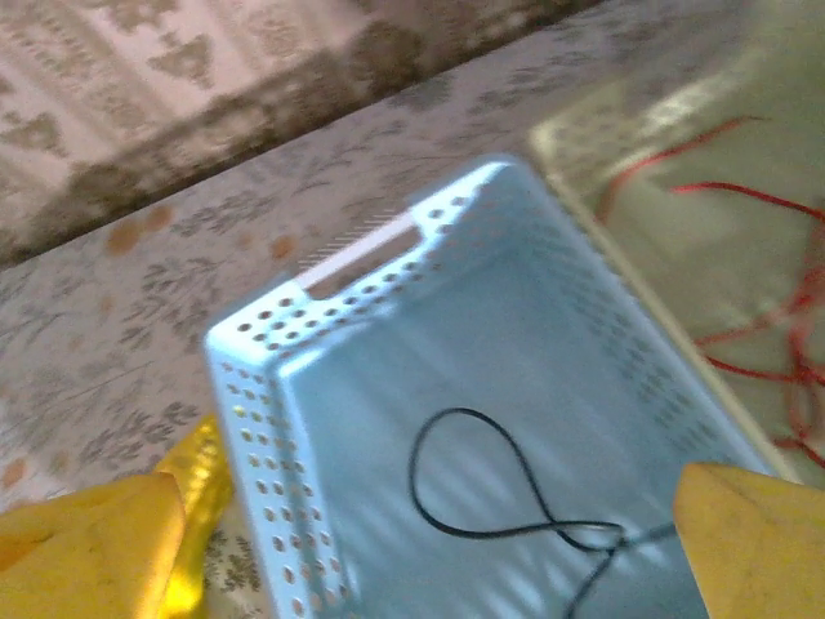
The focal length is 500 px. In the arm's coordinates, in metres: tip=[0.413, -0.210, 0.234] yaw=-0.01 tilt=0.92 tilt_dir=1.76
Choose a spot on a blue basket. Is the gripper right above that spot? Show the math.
Blue basket: pixel (258, 387)
Going straight down, the gripper lands at: (521, 529)
Offset right in the image ≈ -0.150 m
Offset up in the image ≈ 0.084 m
Image right, in the arm's axes = (cos(yaw), sin(yaw)) = (cos(-0.01), sin(-0.01)) = (1.000, -0.010)
Image up, in the arm's axes = (-sin(yaw), cos(yaw)) = (0.010, 1.000)
Move = offset right · image right + offset up · image up = -0.150 · (1.000, -0.010) + 0.084 · (0.010, 1.000) = (-0.149, 0.086) m
Goal = tip + move = (0.413, -0.210) + (-0.149, 0.086) = (0.264, -0.124) m
Distance to move = √((-0.149)² + 0.086²) = 0.172 m
Lined up (within 0.02 m)? 0.172 ≥ 0.02, so no
